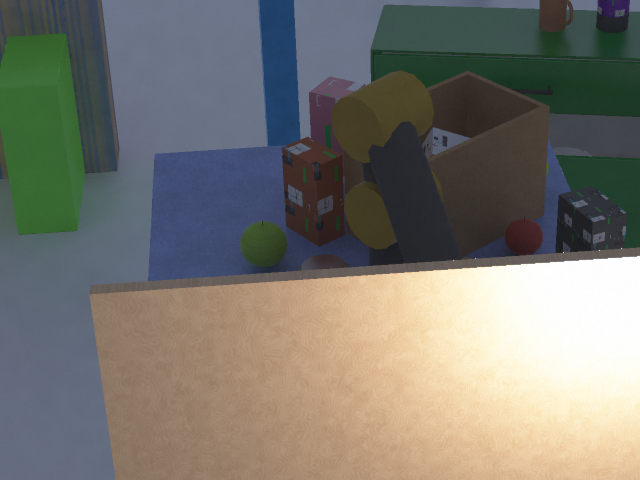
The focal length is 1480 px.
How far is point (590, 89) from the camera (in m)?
3.480
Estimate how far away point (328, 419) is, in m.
1.879
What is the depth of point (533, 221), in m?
2.553
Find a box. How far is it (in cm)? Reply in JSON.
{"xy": [313, 191], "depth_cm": 256.3}
